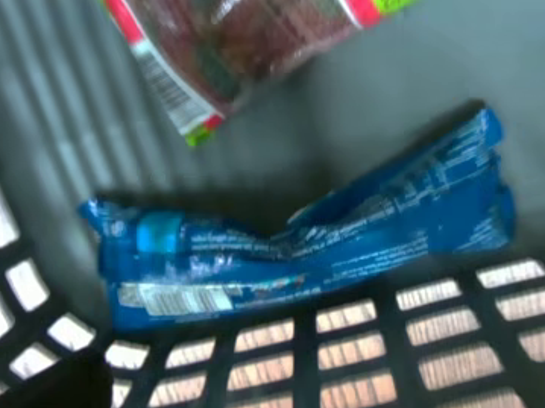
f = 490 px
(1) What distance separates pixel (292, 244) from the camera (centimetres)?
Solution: 18.8 centimeters.
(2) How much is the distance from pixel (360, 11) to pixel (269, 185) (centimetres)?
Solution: 8.5 centimeters.
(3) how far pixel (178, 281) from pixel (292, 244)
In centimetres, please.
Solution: 4.9 centimeters.
